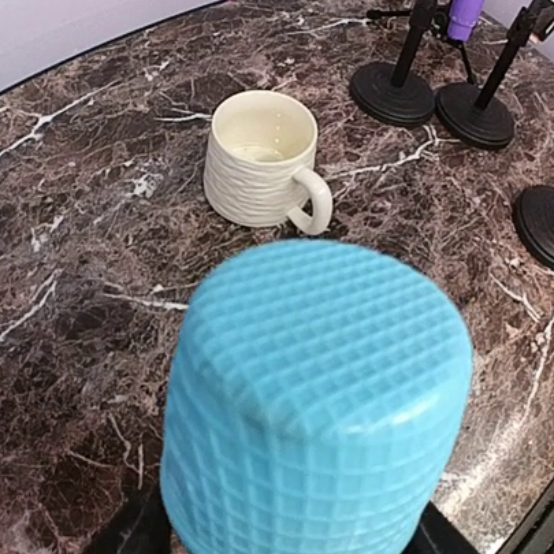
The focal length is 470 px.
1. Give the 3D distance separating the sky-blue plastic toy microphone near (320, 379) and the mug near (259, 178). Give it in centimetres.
33 centimetres.
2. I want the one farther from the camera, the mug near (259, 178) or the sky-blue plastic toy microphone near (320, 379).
The mug.
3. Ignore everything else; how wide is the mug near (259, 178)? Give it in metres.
0.09 metres.
